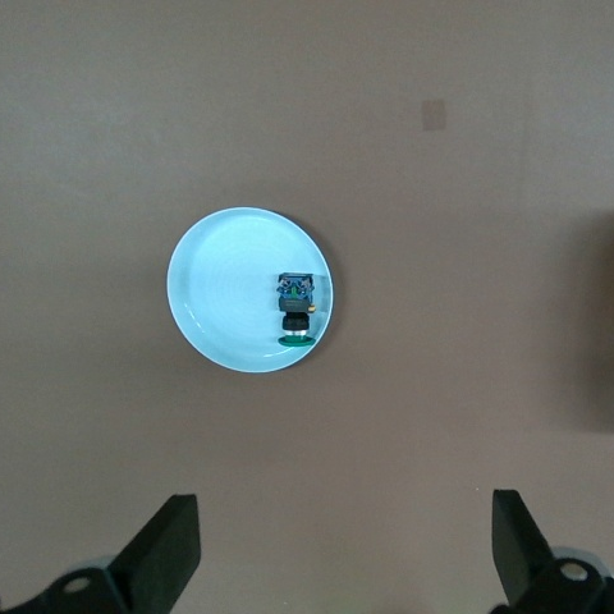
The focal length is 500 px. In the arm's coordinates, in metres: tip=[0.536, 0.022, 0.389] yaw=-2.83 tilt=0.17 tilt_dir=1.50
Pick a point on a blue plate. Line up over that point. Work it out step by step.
Blue plate: pixel (227, 265)
Spot straight below the gripper: (393, 280)
Offset right in the picture ≈ -0.187 m
Offset up in the picture ≈ 0.019 m
Picture right, in the arm's axes = (cos(yaw), sin(yaw)) = (cos(-2.83), sin(-2.83)) = (-0.952, -0.307)
Picture up, in the arm's axes = (-sin(yaw), cos(yaw)) = (0.307, -0.952)
Move = offset right × picture right + offset up × picture up = -0.187 × (-0.952, -0.307) + 0.019 × (0.307, -0.952) = (0.184, 0.039) m
Goal = tip + move = (0.536, 0.022) + (0.184, 0.039) = (0.720, 0.061) m
Length of the move = √(0.184² + 0.039²) = 0.188 m
Lined up before the move (within 0.02 m)? 0.188 ≥ 0.02, so no
